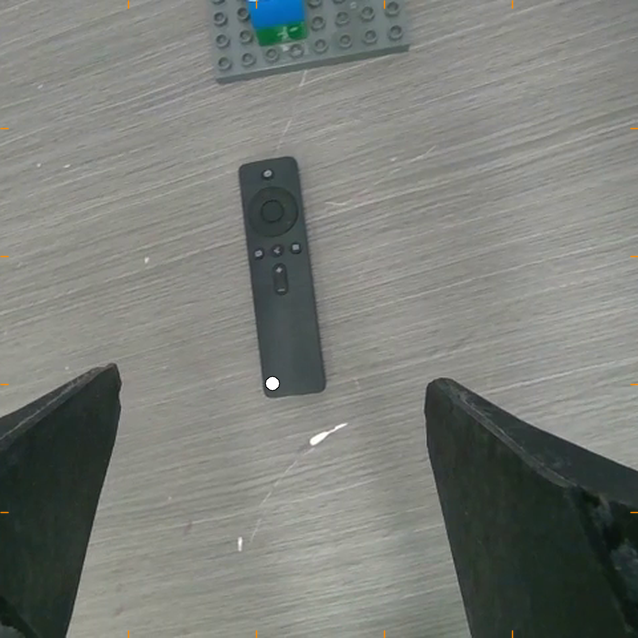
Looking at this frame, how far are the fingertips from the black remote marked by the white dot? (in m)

About 0.211 m from the black remote marked by the white dot.

